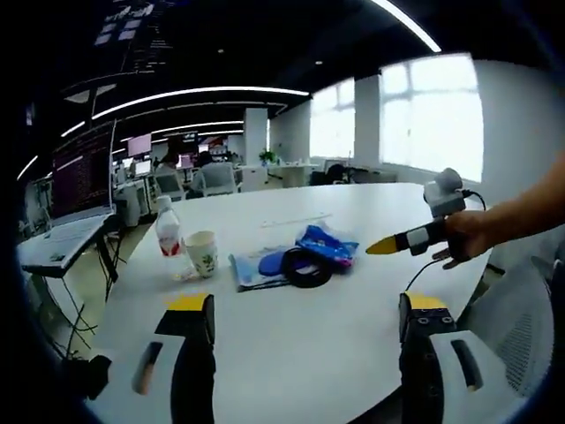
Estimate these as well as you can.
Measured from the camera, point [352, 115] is 3.3 m away.
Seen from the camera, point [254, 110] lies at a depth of 5.1 m.
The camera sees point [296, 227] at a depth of 0.6 m.
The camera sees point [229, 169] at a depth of 2.2 m.
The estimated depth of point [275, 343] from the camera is 0.2 m.
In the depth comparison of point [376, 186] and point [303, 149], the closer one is point [376, 186].
